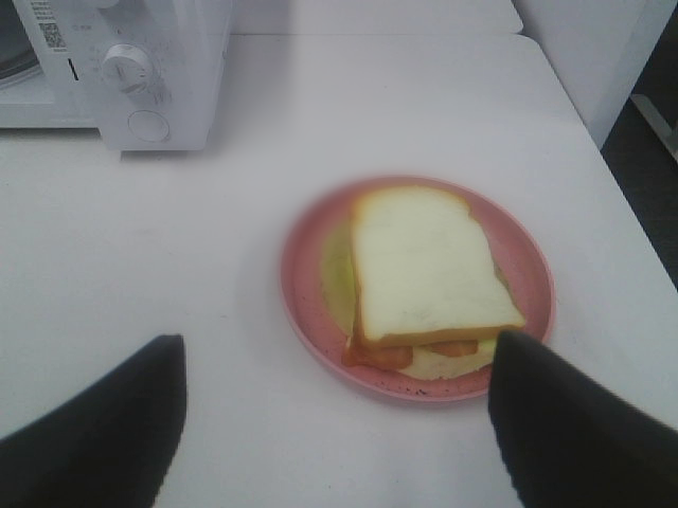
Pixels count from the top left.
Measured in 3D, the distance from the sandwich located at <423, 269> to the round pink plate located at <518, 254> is 106 millimetres.
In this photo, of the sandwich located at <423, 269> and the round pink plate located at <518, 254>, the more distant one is the round pink plate.
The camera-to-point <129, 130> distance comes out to 489 millimetres.
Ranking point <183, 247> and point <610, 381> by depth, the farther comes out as point <183, 247>.
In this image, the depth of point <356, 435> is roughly 353 millimetres.
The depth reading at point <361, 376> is 370 millimetres.
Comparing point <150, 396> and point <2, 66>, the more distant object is point <2, 66>.
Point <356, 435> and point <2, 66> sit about 479 millimetres from each other.
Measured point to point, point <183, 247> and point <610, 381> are 348 millimetres apart.
